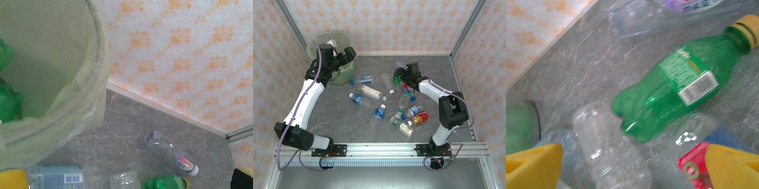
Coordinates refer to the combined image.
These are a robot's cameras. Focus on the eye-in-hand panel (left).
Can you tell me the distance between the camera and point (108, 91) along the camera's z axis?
0.58 meters

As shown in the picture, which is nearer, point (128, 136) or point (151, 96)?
point (128, 136)

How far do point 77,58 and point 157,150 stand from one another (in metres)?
0.38

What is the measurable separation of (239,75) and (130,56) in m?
0.32

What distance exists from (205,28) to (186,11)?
0.07m

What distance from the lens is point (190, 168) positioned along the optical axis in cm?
55.8

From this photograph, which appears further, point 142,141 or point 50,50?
point 142,141

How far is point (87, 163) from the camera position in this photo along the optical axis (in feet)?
1.45

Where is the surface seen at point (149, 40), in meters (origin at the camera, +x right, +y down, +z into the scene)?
(0.054, -0.128, 0.499)

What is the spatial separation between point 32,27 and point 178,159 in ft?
1.50

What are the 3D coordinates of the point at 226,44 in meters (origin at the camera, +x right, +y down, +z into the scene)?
(0.239, -0.120, 0.503)

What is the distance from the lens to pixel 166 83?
2.052ft

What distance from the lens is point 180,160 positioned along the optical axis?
54.8cm

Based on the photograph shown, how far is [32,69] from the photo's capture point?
328 millimetres

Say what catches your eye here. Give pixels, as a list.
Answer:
- flat clear bottle [56, 182]

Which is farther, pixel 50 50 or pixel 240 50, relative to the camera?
pixel 240 50

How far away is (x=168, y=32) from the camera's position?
48.1 centimetres

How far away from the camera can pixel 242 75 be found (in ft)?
1.94
